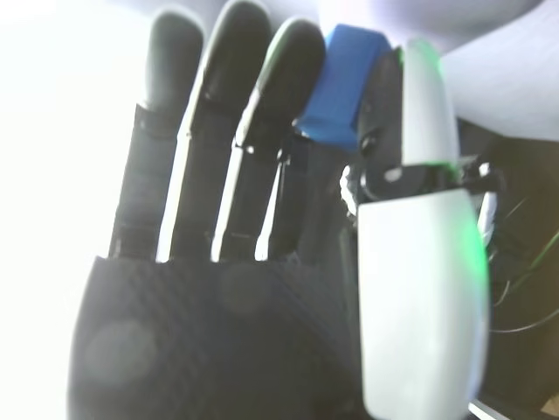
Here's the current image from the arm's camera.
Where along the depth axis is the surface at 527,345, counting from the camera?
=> about 82.6 centimetres
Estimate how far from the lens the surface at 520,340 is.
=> about 82.3 centimetres
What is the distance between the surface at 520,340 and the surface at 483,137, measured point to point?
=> about 64.1 centimetres
